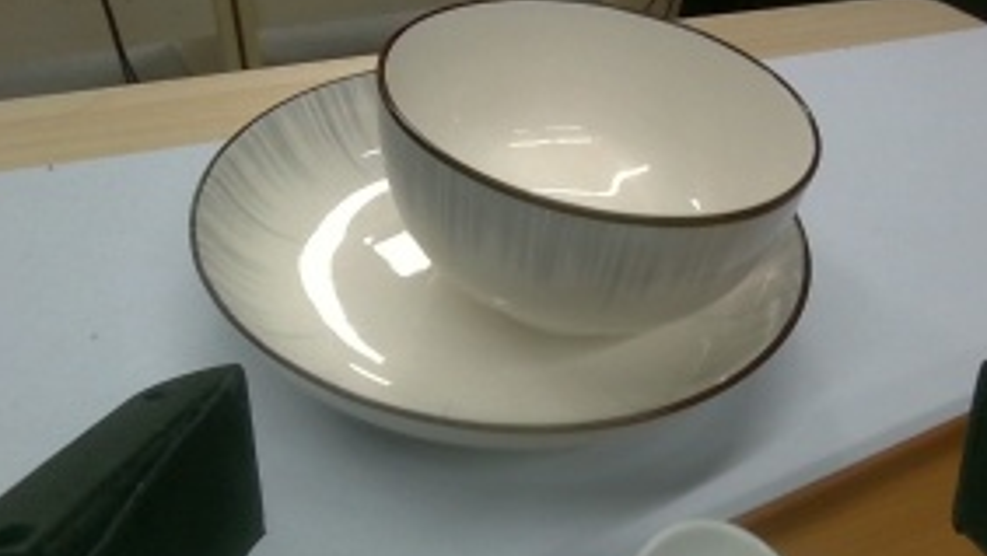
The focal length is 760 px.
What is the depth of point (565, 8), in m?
0.23
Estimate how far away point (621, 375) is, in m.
0.22
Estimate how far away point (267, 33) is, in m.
1.52
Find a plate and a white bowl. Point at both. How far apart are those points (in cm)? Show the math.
Plate: pixel (327, 288), depth ≈ 23.4 cm
White bowl: pixel (600, 145), depth ≈ 24.3 cm
Offset in the image plane ≈ 9.7 cm
Depth offset = 24.3 - 23.4 = 0.9 cm
Straight-line distance = sqrt(offset in the image plane^2 + depth offset^2) = sqrt(9.7^2 + 0.9^2) = 9.7 cm
